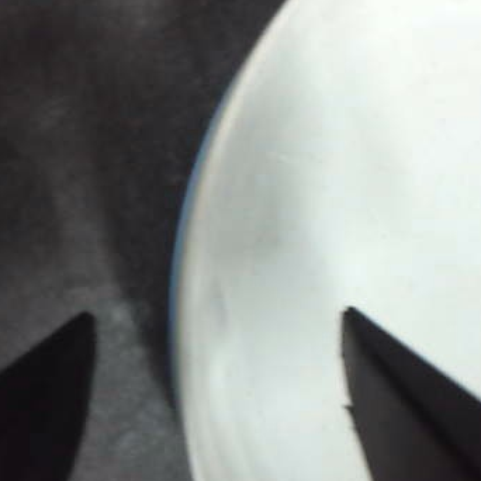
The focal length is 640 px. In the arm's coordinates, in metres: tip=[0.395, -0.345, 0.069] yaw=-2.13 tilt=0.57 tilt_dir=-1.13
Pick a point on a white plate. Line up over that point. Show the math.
White plate: pixel (432, 154)
Where the gripper would land: (201, 320)
Error right in the image: about 0.071 m
Error up in the image: about 0.041 m
Image right, in the arm's axes = (cos(yaw), sin(yaw)) = (cos(-2.13), sin(-2.13)) = (-0.531, -0.848)
Image up, in the arm's axes = (-sin(yaw), cos(yaw)) = (0.848, -0.531)
Move = error right * image right + error up * image up = 0.071 * (-0.531, -0.848) + 0.041 * (0.848, -0.531) = (-0.003, -0.082) m
Goal = tip + move = (0.395, -0.345) + (-0.003, -0.082) = (0.392, -0.427) m
Length of the move = sqrt((-0.003)^2 + (-0.082)^2) = 0.082 m
Lined up before the move (within 0.02 m)? 0.082 >= 0.02, so no
